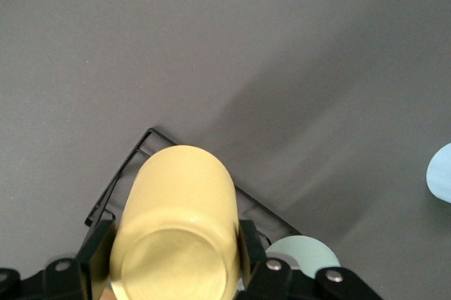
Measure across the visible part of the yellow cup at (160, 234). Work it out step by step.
Actual size ~ 5.4 cm
Opposite edges: (116, 234), (238, 234)
Size in the image = 238 - 116 = 122 px
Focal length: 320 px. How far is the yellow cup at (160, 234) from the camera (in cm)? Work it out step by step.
Distance = focal length * actual size / size in the image = 320 * 5.4 / 122 = 14.2 cm
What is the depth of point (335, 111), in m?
0.349
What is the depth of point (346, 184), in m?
0.368
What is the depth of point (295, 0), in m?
0.323
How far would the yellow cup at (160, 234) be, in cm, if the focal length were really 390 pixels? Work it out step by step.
Distance = focal length * actual size / size in the image = 390 * 5.4 / 122 = 17.3 cm
